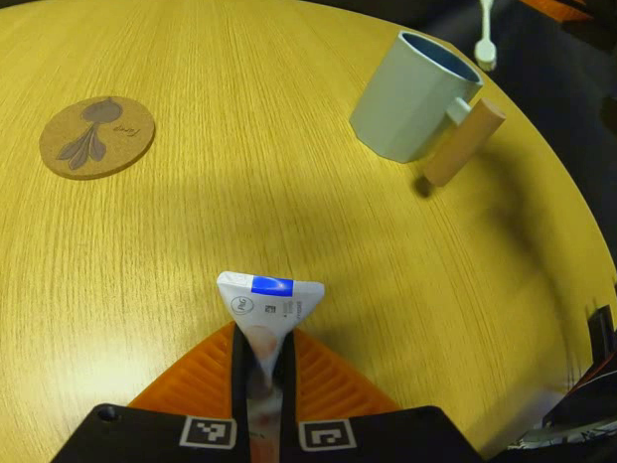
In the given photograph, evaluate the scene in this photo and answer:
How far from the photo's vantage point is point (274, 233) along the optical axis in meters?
0.190

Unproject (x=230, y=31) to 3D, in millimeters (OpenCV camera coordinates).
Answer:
(-89, -278, 308)

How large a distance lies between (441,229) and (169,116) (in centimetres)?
23.5

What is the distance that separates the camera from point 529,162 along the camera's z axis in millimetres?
389

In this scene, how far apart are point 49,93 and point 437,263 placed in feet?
1.161

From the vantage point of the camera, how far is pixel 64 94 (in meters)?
0.184

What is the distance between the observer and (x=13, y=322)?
0.107m

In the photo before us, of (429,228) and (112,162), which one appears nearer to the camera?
(112,162)

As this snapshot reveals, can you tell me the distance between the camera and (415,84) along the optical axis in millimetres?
193

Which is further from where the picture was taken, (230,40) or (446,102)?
(230,40)

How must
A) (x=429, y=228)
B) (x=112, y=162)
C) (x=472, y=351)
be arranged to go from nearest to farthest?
(x=112, y=162) < (x=472, y=351) < (x=429, y=228)

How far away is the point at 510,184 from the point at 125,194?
1.281ft

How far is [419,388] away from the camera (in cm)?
16.8

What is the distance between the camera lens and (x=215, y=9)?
336 mm

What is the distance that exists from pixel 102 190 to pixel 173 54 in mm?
196

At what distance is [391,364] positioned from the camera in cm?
17.2

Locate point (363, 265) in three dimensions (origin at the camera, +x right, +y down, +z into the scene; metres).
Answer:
(0.035, 0.025, 0.199)

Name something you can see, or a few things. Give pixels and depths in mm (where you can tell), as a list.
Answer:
- pale blue-grey cup (413, 96): 201 mm
- white toothpaste tube (270, 303): 139 mm
- round cork coaster (98, 136): 174 mm
- white toothbrush (485, 7)
- wooden desktop (229, 72): 261 mm
